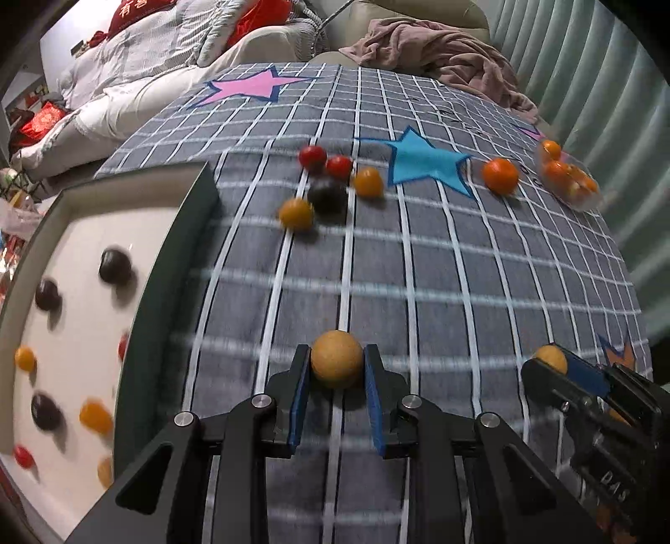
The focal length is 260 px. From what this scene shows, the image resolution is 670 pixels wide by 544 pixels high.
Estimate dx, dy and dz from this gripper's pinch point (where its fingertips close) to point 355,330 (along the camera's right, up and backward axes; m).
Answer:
(0.010, 0.011, -0.006)

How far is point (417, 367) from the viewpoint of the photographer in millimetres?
129

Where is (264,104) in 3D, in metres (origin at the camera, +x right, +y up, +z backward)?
(-0.097, 0.240, -0.270)

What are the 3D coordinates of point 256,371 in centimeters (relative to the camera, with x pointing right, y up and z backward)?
(-4.1, -4.3, -12.1)

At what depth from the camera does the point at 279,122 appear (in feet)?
0.802

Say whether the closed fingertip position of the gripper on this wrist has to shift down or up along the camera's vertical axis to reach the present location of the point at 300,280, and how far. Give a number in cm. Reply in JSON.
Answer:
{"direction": "up", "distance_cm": 3.8}

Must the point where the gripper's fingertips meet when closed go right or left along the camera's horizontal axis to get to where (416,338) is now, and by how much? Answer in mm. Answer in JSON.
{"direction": "right", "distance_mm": 44}

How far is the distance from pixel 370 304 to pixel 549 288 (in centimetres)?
15.8

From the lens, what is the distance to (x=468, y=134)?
273 mm

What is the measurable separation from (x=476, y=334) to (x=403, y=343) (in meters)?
0.050

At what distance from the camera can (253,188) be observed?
0.602ft

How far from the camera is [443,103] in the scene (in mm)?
325

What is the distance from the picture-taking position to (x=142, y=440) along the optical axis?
3.31 inches

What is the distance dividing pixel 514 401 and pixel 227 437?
0.154 metres

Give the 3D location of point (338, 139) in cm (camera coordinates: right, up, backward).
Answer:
(0.1, 13.8, -21.5)

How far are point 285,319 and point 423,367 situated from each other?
7.9 centimetres

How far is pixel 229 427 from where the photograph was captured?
0.065 m

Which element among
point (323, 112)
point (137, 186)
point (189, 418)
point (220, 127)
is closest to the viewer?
point (189, 418)

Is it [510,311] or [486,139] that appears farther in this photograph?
[486,139]

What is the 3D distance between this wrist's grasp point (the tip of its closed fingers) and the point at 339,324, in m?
0.016

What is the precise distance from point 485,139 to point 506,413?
1.125 ft

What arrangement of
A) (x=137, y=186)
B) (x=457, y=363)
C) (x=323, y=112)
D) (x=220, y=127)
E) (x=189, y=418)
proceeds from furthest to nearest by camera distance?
(x=323, y=112) > (x=220, y=127) > (x=137, y=186) > (x=457, y=363) > (x=189, y=418)

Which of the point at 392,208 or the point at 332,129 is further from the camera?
the point at 332,129

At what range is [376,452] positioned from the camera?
10.6 centimetres

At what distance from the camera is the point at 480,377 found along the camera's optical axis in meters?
0.127

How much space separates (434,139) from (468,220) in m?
0.135

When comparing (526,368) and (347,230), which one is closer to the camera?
(526,368)
